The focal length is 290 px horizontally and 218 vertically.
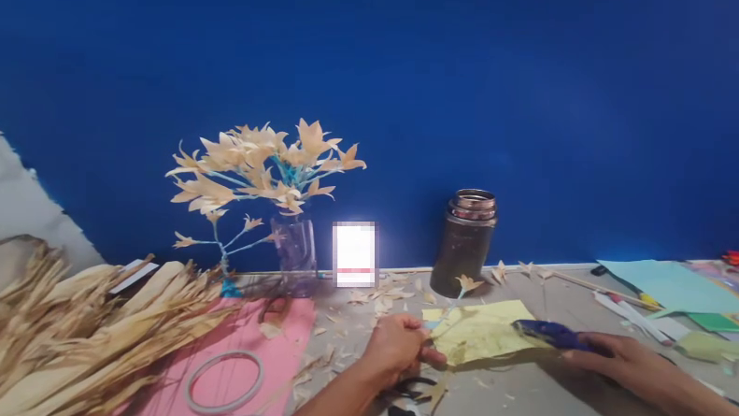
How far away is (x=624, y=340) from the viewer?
1.059ft

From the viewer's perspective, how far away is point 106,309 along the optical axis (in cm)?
41.8

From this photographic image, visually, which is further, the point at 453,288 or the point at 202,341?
the point at 453,288

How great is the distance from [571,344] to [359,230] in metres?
0.365

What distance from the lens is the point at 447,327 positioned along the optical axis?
1.462ft

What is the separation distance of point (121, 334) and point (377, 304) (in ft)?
1.137

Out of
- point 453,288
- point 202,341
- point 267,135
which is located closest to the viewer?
point 267,135

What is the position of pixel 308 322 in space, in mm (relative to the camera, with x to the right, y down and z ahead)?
(-97, 241, 460)

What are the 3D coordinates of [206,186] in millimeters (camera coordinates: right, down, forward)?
(-158, -27, 289)

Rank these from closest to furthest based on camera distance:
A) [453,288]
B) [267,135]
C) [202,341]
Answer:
[267,135], [202,341], [453,288]

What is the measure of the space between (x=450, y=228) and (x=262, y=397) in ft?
1.240

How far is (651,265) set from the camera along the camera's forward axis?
2.024 feet

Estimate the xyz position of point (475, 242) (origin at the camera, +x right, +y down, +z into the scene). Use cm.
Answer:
(16.4, 7.1, 45.4)

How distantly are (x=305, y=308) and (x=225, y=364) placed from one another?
0.471ft

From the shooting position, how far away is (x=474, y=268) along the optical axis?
0.492 m

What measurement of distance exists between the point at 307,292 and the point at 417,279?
21.0cm

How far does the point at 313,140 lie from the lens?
0.331 metres

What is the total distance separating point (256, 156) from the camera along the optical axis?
0.330 metres

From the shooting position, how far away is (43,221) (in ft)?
1.452

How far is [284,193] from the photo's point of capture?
0.330 m

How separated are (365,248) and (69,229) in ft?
1.582
